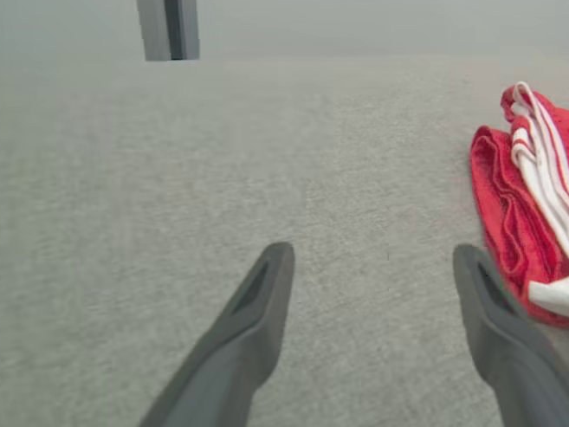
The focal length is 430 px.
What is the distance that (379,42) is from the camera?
0.710 m

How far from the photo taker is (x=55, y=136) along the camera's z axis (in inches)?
8.98

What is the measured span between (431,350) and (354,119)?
0.497ft

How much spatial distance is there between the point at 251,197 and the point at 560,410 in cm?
15.2

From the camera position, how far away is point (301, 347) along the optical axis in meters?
0.136

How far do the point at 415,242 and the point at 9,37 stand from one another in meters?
0.564

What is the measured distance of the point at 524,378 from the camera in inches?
2.41

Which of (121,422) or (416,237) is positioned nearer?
(121,422)

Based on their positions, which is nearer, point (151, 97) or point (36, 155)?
point (36, 155)

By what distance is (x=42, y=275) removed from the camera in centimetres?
16.0

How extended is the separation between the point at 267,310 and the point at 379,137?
0.173 meters

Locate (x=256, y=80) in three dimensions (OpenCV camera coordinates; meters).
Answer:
(-0.016, -0.084, 0.280)

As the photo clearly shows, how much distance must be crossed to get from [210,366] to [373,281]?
0.094 metres

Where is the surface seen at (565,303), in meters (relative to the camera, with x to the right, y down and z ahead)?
(0.097, 0.031, 0.130)

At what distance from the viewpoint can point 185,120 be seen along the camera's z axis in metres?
0.238

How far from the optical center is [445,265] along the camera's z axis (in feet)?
0.532

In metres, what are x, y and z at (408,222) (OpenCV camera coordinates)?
(0.054, 0.003, 0.181)

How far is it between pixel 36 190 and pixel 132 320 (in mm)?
82

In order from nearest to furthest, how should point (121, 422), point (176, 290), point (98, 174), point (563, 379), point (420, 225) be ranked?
1. point (563, 379)
2. point (121, 422)
3. point (176, 290)
4. point (420, 225)
5. point (98, 174)

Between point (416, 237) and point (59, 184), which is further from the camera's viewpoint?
point (59, 184)

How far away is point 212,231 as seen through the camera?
175 mm

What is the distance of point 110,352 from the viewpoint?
13.7cm

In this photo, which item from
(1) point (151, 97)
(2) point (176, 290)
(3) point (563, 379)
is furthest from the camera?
(1) point (151, 97)
